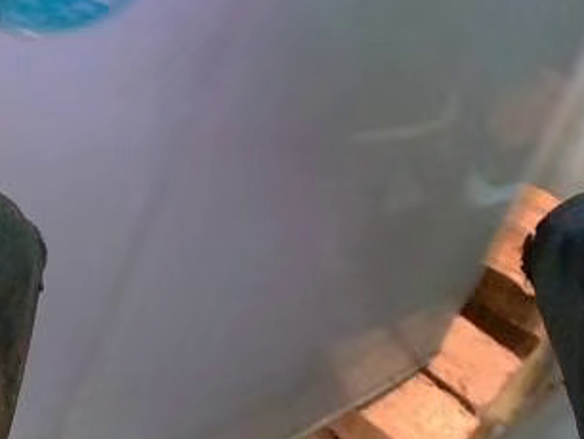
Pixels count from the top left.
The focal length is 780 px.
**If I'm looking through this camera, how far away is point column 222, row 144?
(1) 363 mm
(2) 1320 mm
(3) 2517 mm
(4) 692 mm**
(1) 363 mm

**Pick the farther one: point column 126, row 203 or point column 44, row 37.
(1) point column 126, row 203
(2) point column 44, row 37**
(1) point column 126, row 203

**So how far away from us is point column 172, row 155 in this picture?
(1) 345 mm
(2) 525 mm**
(1) 345 mm

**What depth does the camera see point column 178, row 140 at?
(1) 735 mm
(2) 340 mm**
(2) 340 mm

